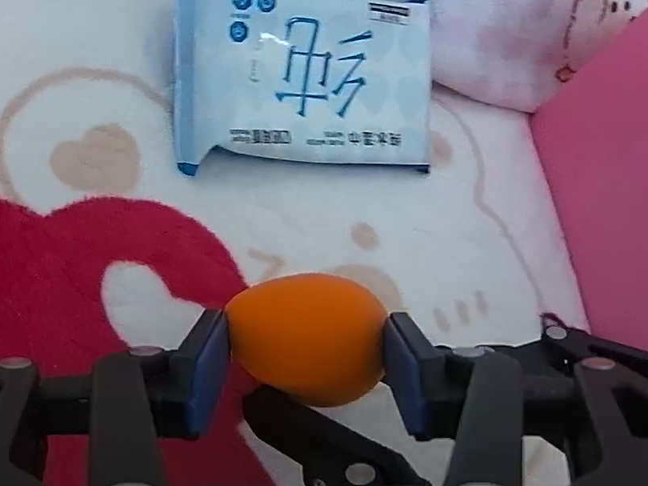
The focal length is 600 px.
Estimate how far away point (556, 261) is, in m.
0.284
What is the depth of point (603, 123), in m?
0.281
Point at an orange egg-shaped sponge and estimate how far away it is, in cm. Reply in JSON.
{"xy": [303, 334], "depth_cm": 15.0}
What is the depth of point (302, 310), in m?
0.152
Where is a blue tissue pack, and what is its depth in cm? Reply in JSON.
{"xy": [277, 74], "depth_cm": 22.7}
